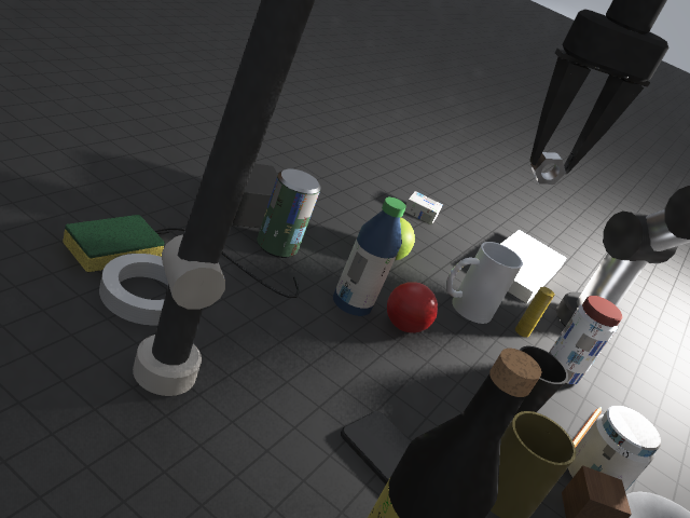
> Seen from the camera, which is farther off, the bottle near (460,451) or the cylinder near (535,311)?
The cylinder is farther.
> Seen from the camera, which is farther off, the jar near (585,336) or the point at (323,174)?
The point at (323,174) is farther.
> Seen from the camera, which is farther off, the point at (606,260) or the sponge near (110,240)?
The point at (606,260) is farther.
> Seen from the camera, which is farther off, the point at (620,263) or the point at (116,398)?
The point at (620,263) is farther.
> Seen from the camera, which is farther off, the point at (264,239) or the point at (397,430)?
The point at (264,239) is farther.
> Give the depth of the point at (566,507) relative to the camera.
80.0 centimeters from the camera.
